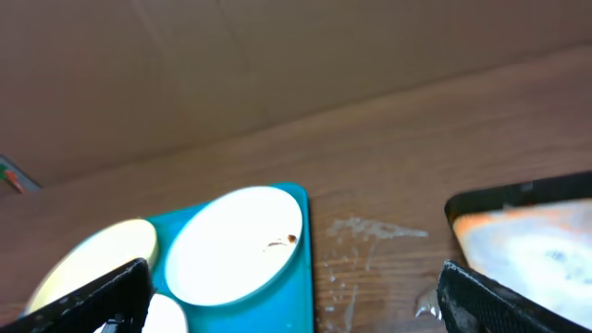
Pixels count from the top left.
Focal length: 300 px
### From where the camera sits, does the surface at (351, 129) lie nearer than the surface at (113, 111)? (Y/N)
Y

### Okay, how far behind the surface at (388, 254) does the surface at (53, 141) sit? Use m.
0.433 metres

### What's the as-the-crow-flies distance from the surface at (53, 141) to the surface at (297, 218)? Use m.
0.731 metres

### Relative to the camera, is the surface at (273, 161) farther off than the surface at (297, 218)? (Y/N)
Y

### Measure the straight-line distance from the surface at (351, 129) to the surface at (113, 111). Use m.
0.535 metres

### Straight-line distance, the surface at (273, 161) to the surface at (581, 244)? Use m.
0.417 metres

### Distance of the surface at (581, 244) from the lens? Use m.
0.256 metres

